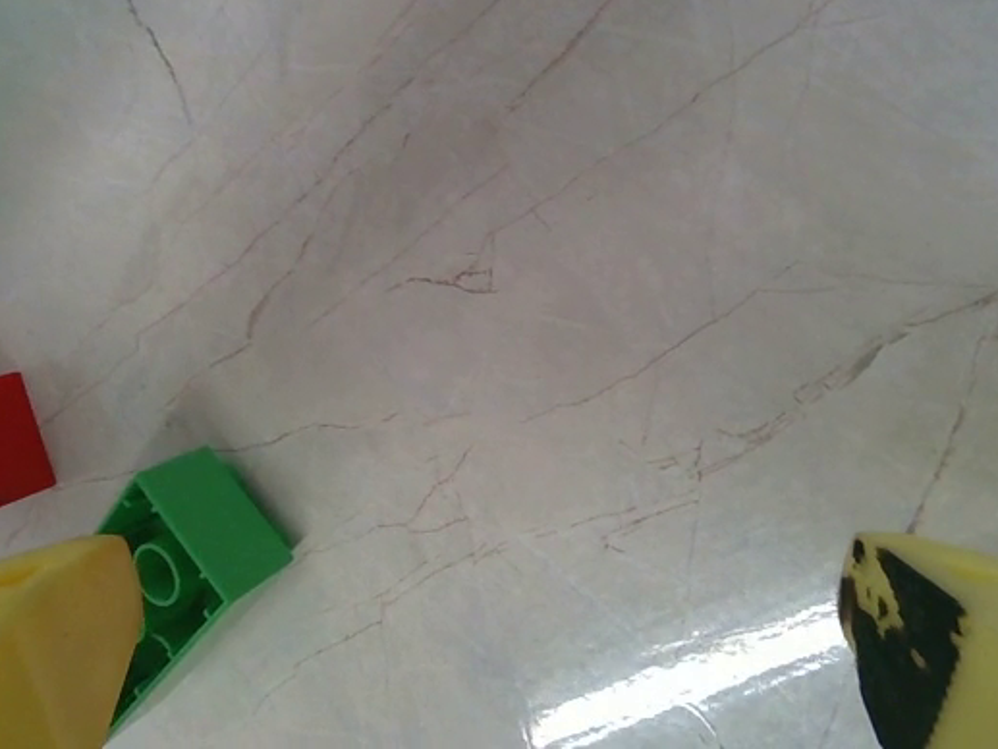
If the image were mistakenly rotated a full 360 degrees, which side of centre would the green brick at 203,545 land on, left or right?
Left.

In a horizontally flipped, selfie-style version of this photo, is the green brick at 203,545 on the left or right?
Right.

